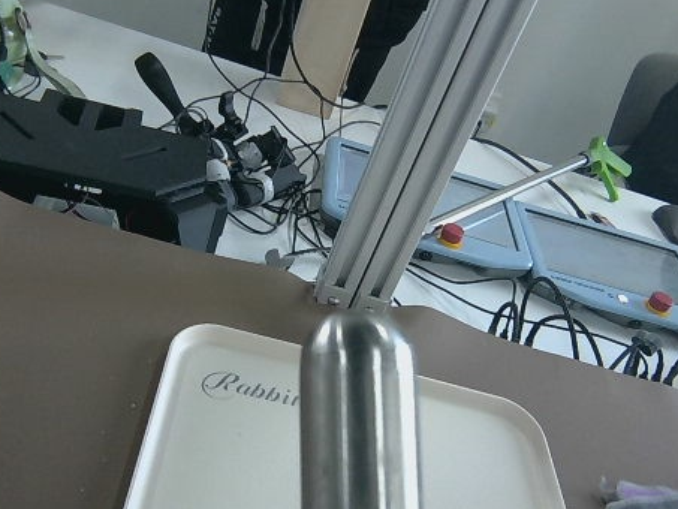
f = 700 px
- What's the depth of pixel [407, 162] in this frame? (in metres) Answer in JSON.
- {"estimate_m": 0.54}
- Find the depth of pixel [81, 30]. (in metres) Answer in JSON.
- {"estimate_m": 1.15}
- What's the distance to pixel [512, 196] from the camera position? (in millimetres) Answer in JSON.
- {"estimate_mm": 1075}
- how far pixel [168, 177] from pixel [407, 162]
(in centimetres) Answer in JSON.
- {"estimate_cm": 25}
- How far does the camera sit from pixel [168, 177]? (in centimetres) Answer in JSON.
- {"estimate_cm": 66}
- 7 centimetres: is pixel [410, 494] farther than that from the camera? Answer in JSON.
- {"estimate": true}
